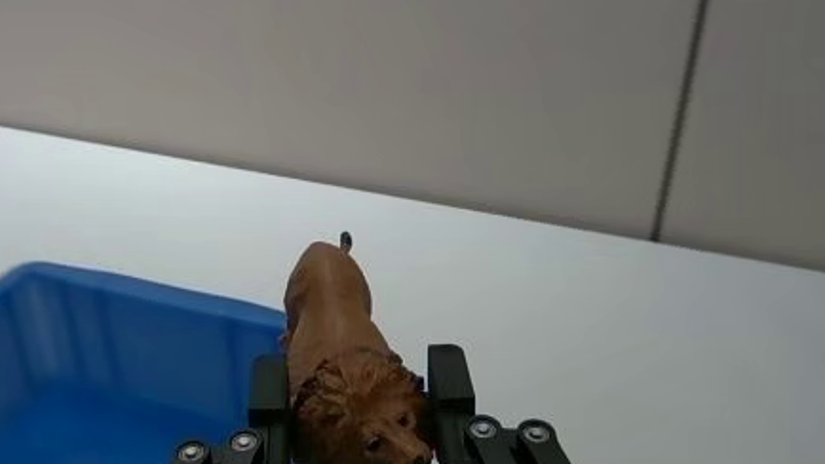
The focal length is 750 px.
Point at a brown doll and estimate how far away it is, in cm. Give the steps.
Position in the image: (337, 324)
Edge pixels: (290, 393), (416, 378)
Size in the image = √((416 - 290)² + (393 - 378)²) = 127 px
Real size ≈ 2.6 cm
Depth = focal length × real size / size in the image = 750 × 2.6 / 127 = 15.4 cm
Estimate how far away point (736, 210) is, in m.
0.51
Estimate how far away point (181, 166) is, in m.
0.64
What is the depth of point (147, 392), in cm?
39.0
